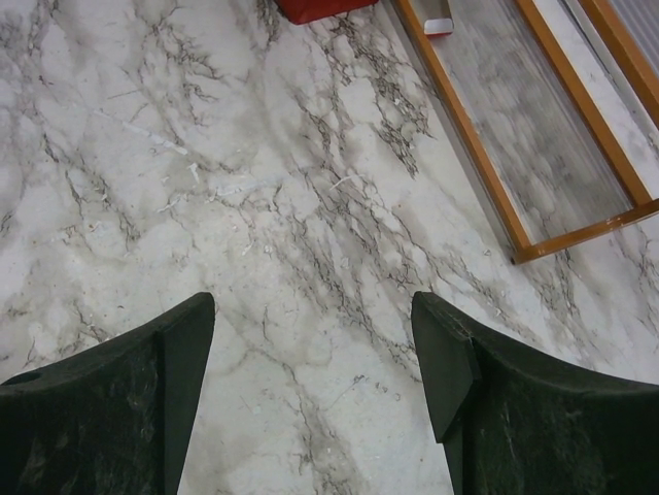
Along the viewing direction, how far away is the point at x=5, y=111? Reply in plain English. It's about 13.5 inches away.
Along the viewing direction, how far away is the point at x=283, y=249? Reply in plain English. It's about 14.0 inches away.
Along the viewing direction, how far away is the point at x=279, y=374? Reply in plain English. It's about 12.6 inches away.
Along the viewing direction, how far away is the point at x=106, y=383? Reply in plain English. It's about 3.0 inches away.
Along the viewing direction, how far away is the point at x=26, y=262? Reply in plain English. It's about 12.2 inches away.
